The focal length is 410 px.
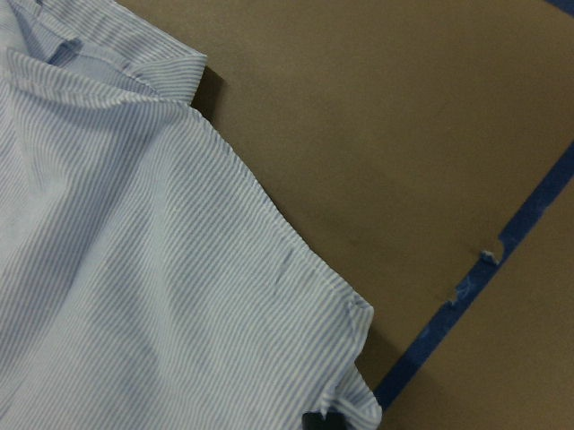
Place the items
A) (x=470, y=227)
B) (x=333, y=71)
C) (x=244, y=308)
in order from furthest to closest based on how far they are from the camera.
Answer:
(x=333, y=71) → (x=470, y=227) → (x=244, y=308)

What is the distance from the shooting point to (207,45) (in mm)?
251

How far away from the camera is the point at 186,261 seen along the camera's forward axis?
19.4 centimetres

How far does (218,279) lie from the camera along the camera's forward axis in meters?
0.191

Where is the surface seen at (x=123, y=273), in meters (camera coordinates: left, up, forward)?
(0.083, -0.030, 0.208)

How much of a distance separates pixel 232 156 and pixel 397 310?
114 mm

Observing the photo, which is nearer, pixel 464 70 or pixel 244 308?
pixel 244 308

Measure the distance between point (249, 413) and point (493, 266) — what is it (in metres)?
0.133

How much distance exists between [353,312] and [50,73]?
204mm

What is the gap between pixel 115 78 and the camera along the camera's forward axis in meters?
0.241

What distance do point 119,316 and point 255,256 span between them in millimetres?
76

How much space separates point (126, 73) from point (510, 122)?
0.699 feet

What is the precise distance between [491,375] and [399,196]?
0.097 m

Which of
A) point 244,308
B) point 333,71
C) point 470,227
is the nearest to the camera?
point 244,308

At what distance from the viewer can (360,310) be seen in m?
0.170

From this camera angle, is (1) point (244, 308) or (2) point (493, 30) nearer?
(1) point (244, 308)

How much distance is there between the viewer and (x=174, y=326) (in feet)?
0.632

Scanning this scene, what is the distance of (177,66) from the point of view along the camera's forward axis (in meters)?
0.236

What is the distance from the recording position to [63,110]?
0.738 feet

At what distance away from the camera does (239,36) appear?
9.74 inches

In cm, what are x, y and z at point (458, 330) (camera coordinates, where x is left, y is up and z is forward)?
(-8.3, -5.7, 20.3)

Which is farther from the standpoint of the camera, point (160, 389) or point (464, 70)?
point (464, 70)

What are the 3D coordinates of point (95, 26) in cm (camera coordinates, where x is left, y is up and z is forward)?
(11.6, 11.3, 24.9)
